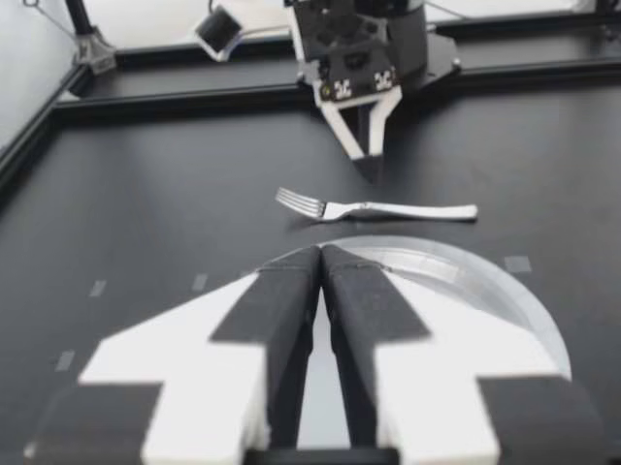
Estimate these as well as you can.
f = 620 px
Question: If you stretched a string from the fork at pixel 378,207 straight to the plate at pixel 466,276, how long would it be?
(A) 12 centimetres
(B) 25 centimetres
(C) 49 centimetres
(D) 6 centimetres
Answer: A

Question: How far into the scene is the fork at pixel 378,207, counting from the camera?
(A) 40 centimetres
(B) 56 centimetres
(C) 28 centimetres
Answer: B

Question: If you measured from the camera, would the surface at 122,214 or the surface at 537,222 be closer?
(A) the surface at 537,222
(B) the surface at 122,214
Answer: A

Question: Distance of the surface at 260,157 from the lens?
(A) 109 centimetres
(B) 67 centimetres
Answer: B

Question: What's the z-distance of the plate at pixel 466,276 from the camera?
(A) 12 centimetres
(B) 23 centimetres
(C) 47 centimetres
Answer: C

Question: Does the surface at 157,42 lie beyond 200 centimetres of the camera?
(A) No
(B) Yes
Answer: A

